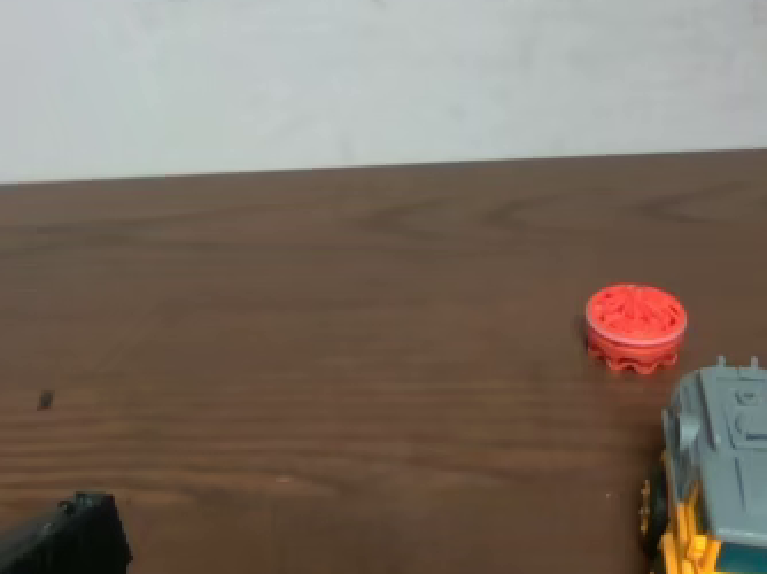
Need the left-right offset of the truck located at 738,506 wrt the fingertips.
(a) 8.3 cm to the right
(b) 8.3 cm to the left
(a)
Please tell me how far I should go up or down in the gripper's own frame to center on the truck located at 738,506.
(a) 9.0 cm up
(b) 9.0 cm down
(b)
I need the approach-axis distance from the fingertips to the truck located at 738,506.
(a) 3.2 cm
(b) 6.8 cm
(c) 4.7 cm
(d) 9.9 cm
(d)
